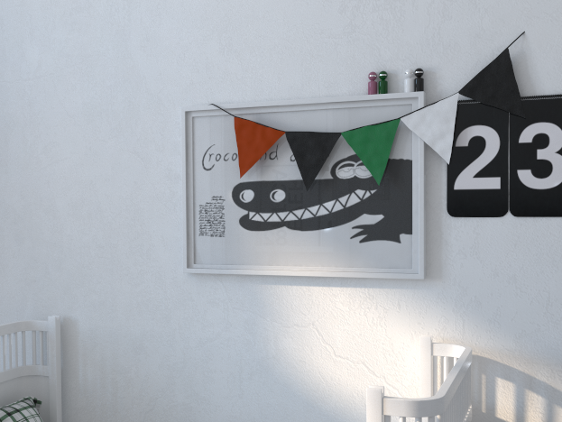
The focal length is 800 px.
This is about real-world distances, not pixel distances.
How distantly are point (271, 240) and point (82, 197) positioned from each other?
2.15 ft

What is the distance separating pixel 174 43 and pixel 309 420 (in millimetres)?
1174

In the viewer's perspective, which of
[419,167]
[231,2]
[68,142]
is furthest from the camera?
[68,142]

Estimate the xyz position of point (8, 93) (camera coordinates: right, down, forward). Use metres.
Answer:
(-0.90, -0.39, 2.59)

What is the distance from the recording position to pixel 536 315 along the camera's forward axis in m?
2.08

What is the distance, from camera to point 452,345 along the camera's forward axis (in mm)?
2098

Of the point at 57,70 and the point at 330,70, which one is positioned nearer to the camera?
the point at 330,70

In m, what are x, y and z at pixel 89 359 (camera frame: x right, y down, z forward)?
(-0.61, 0.47, 2.50)

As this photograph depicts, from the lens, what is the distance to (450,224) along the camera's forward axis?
7.03 ft

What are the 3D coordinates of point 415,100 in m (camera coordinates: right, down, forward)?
(0.35, -0.29, 2.15)

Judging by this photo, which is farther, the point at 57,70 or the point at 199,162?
the point at 57,70

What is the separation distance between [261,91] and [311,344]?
2.42ft

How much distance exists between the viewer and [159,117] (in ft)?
7.92

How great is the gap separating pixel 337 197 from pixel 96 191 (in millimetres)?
785

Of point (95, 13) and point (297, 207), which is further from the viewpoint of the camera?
point (95, 13)

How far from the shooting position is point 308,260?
224 cm

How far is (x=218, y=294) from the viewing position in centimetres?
235

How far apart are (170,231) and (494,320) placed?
0.96 metres

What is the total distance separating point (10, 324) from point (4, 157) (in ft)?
1.84

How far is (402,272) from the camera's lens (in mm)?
2159

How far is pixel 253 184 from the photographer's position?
2.29 meters

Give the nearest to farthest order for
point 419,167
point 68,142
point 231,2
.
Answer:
point 419,167, point 231,2, point 68,142

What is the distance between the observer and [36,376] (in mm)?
2515
